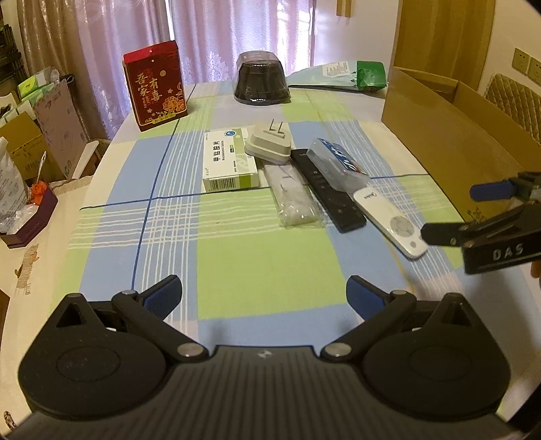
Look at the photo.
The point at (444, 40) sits 0.535 metres from the camera.
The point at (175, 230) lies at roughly 0.285 metres from the camera.
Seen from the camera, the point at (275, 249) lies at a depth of 0.267 metres.
